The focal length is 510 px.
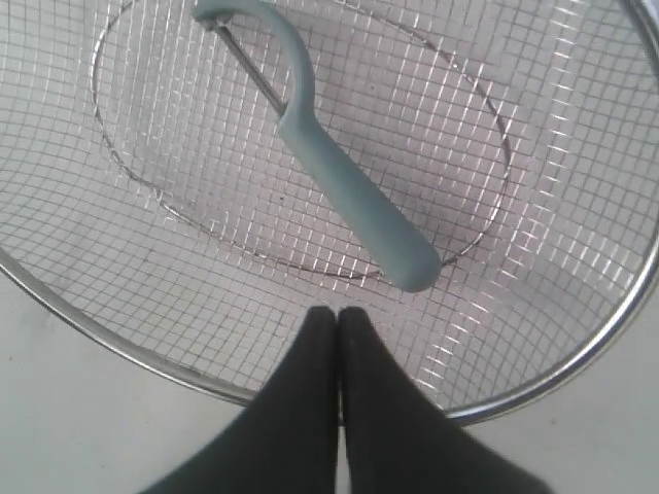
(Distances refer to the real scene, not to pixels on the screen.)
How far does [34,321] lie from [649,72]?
352 mm

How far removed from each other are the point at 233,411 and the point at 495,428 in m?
0.142

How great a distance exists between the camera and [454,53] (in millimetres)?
221

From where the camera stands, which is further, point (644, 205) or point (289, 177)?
point (289, 177)

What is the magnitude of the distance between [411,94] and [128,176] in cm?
15.7

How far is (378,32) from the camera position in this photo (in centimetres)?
22.9

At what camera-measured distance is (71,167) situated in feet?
0.918

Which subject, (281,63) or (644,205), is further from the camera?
(281,63)

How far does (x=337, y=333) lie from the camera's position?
0.336 ft

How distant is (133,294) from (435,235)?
0.174 metres

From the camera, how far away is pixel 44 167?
0.926 feet

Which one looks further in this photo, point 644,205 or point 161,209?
point 161,209

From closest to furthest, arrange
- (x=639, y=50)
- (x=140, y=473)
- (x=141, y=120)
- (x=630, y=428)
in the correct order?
(x=639, y=50)
(x=630, y=428)
(x=141, y=120)
(x=140, y=473)

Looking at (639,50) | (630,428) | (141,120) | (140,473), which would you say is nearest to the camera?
(639,50)

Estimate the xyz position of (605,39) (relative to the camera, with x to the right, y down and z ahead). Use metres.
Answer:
(0.112, -0.074, 0.206)

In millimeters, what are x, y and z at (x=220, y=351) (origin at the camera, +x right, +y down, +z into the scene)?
(-60, 71, 285)

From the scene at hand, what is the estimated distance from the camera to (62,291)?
306 mm

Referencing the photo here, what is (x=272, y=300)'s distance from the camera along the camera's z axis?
270 millimetres

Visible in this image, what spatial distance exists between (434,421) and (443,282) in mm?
175

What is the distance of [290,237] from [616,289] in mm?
151

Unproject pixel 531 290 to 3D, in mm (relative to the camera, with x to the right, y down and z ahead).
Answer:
(93, 30, 234)

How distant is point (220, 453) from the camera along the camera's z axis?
6.7 cm

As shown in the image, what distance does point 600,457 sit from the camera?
0.792 ft
